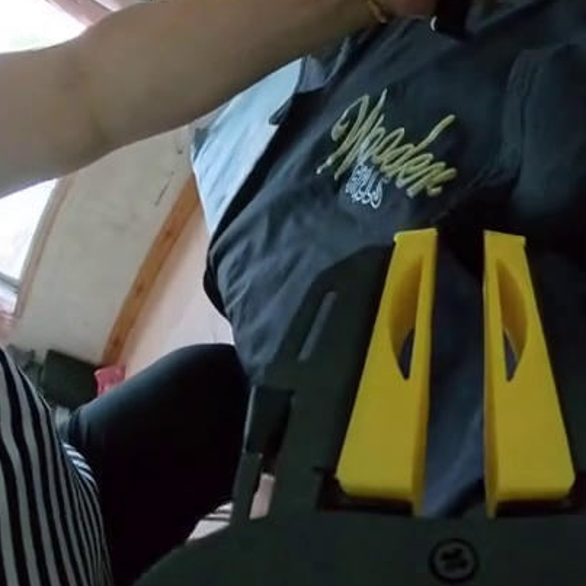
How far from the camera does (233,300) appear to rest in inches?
20.67

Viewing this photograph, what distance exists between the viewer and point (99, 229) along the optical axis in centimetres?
357.3

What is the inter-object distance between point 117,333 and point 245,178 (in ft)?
11.884

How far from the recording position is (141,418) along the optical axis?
461 millimetres

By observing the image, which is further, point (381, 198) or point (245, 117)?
point (245, 117)

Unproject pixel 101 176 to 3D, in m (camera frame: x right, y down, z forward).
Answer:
(-1.703, -0.907, 3.382)

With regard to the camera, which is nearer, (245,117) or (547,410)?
(547,410)

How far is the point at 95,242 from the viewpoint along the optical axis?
11.820ft

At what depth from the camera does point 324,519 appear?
0.055 meters

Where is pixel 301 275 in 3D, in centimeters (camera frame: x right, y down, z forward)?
(0.8, -1.7, 41.7)

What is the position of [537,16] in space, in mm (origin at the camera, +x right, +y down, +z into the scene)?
(188, -237, 248)

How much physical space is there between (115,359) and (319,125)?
3.844 meters

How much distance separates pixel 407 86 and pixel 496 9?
120mm

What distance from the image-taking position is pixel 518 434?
61 millimetres

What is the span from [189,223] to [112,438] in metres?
3.253

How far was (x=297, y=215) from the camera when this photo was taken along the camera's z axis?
46.7 cm

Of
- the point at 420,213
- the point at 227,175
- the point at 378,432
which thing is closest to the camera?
the point at 378,432

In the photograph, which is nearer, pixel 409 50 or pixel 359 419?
pixel 359 419

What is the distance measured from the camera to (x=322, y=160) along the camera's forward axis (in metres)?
0.461

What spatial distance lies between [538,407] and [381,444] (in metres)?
0.029

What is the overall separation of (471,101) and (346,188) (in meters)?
0.158

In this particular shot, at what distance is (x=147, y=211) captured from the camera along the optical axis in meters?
3.611

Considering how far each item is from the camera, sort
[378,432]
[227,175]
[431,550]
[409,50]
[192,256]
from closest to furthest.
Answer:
[431,550] → [378,432] → [409,50] → [227,175] → [192,256]
